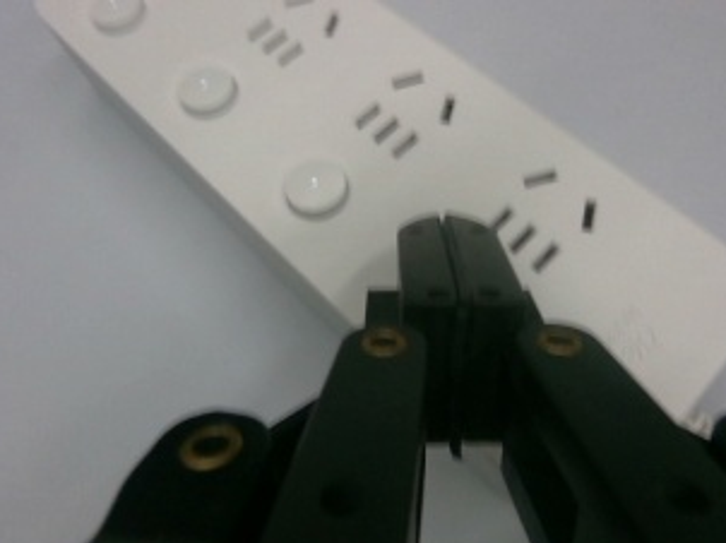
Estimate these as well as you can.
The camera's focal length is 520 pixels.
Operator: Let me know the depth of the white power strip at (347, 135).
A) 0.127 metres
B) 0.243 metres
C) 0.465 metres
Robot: A) 0.127 metres
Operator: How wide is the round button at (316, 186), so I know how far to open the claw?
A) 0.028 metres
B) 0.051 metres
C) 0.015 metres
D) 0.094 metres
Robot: C) 0.015 metres
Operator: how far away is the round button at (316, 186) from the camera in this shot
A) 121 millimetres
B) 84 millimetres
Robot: A) 121 millimetres
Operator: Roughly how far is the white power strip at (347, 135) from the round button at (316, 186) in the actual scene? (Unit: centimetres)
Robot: 1.6 centimetres
